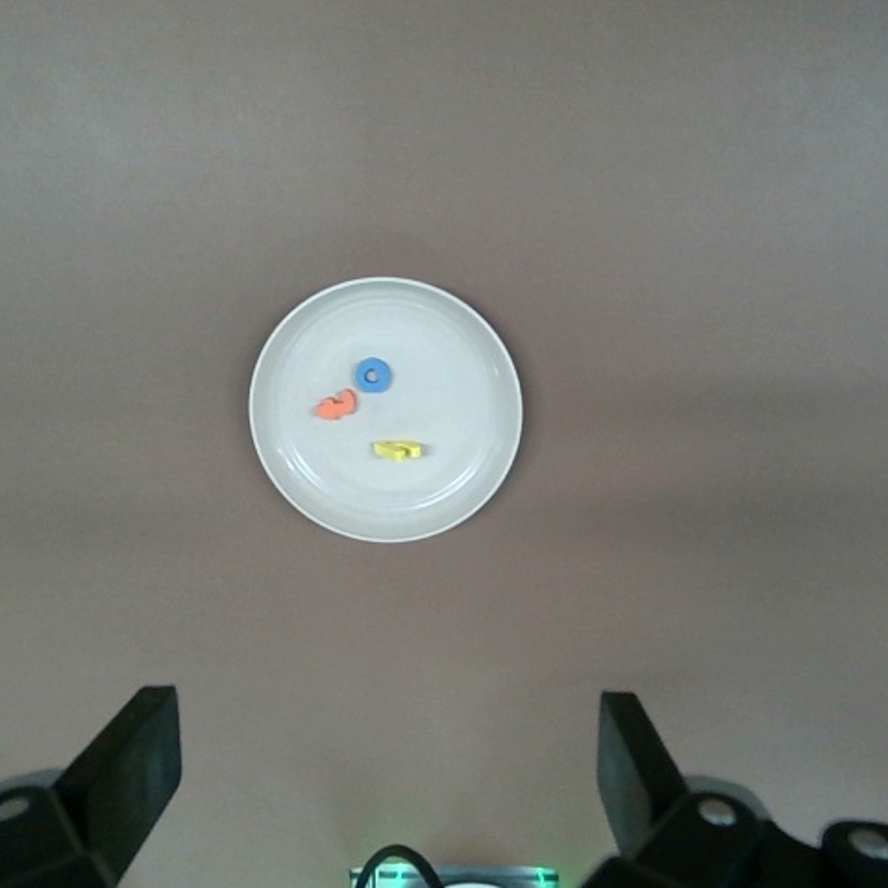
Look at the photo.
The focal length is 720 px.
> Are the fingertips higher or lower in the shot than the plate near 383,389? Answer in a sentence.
The fingertips are lower in the shot.
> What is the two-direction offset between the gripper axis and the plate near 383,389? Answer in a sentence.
Move the gripper 0.030 m left and 0.059 m up.
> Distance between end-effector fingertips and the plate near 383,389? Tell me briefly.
Distance from the fingertips to the plate near 383,389: 0.386 m.
